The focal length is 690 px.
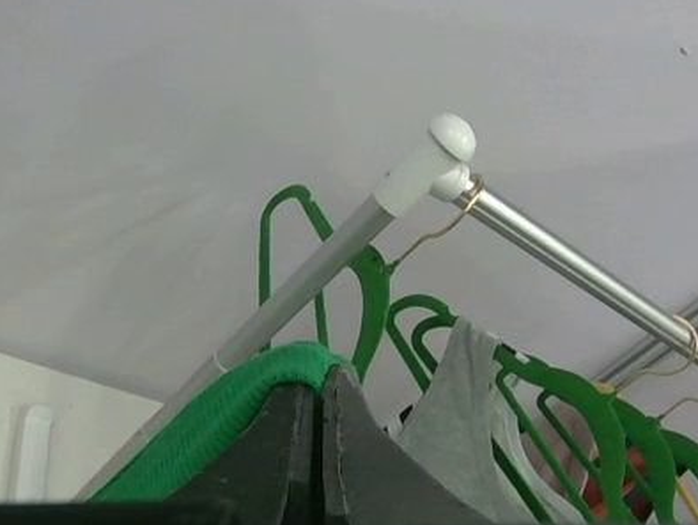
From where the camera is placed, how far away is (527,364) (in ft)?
1.95

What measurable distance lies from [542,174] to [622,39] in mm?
161

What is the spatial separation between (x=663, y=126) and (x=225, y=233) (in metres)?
0.50

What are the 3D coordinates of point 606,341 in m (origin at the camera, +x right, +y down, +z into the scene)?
(0.378, 0.117, 1.032)

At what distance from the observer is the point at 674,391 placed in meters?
1.02

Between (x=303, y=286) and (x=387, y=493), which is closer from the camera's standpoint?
(x=387, y=493)

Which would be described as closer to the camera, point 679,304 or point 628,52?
point 628,52

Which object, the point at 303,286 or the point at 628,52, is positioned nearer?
the point at 303,286

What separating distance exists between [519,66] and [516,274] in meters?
0.29

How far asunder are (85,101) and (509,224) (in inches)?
16.11

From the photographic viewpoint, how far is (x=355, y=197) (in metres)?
0.76

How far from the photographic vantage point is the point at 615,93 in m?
0.74

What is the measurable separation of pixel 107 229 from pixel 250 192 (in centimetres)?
15.5

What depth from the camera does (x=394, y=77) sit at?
2.207 ft

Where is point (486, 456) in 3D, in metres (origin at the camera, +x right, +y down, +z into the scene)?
(0.117, 0.166, 0.590)

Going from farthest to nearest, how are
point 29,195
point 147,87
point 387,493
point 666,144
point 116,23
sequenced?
point 666,144, point 29,195, point 147,87, point 116,23, point 387,493

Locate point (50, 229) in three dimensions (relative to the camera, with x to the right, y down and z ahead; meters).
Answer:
(-0.308, -0.034, 0.700)

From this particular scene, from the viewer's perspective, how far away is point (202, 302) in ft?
2.66

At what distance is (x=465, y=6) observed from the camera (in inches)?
25.19

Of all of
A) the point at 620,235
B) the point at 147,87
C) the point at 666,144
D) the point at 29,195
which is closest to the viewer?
the point at 147,87

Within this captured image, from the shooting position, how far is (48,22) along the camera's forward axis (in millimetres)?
570

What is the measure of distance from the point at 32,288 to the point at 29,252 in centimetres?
5.2

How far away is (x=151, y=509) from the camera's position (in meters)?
0.03
